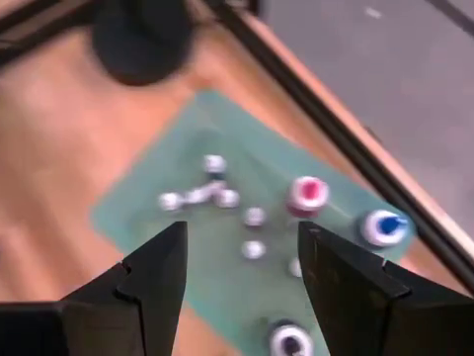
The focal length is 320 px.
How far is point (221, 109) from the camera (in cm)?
40.8
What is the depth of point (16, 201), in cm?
38.5
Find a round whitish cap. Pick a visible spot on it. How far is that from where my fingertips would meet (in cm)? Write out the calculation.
Where the fingertips would meet: pixel (245, 234), depth ≈ 10.9 cm
Round whitish cap: pixel (310, 188), depth ≈ 26.8 cm
Forward = object depth − fingertip depth = 26.8 − 10.9 = 15.9 cm
Right of the fingertips ≈ 7.0 cm
Down from the fingertips ≈ -1.1 cm
Total distance = √(forward² + right² + down²) = √(15.9² + 7.0² + (-1.1)²) = 17.4 cm
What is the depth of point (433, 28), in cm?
140.0
